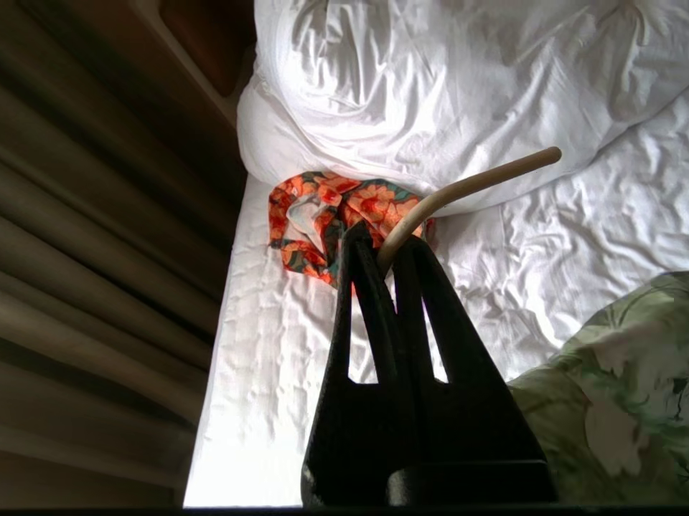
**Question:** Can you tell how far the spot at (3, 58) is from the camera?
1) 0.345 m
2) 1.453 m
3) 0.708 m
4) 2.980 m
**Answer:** 2) 1.453 m

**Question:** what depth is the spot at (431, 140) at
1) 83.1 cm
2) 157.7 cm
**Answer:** 1) 83.1 cm

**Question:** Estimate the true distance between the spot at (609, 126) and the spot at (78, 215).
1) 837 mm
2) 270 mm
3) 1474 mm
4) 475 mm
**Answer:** 3) 1474 mm

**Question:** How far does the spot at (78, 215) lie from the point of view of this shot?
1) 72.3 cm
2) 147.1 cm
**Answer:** 2) 147.1 cm

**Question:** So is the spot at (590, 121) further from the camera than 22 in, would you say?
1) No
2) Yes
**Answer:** 2) Yes

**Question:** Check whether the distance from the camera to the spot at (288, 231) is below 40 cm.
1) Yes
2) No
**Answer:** 2) No

